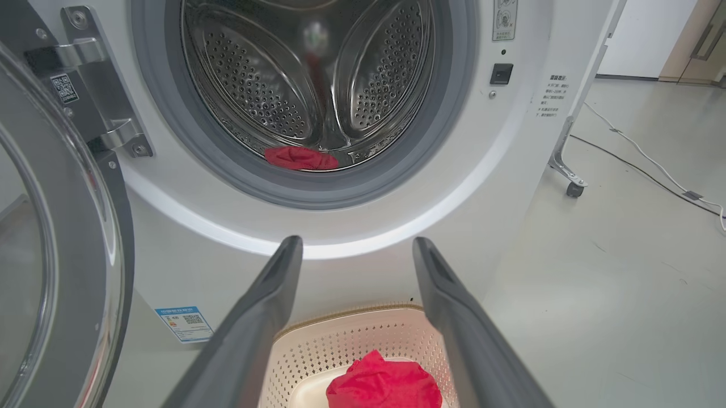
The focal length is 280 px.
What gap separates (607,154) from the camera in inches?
45.59

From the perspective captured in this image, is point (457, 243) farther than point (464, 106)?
Yes

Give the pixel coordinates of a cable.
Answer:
(647, 174)

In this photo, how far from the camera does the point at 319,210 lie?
35.8 cm

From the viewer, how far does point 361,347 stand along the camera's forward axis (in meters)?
0.44

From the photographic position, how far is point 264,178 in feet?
1.06

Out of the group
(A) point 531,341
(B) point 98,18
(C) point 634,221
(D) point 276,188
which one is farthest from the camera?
(C) point 634,221

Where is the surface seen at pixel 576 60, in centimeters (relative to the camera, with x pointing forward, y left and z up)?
(26.6, -21.2, 14.0)

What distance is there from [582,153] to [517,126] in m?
1.15

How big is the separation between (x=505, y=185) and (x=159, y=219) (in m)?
0.42

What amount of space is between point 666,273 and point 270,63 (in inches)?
41.85

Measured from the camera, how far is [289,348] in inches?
15.37

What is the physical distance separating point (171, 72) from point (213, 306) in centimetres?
33.4

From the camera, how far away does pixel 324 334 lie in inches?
16.03

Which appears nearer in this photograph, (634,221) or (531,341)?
(531,341)

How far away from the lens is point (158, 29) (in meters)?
0.22

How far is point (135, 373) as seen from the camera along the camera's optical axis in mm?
445

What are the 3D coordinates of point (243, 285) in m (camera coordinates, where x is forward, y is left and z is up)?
(0.394, 0.175, -0.124)
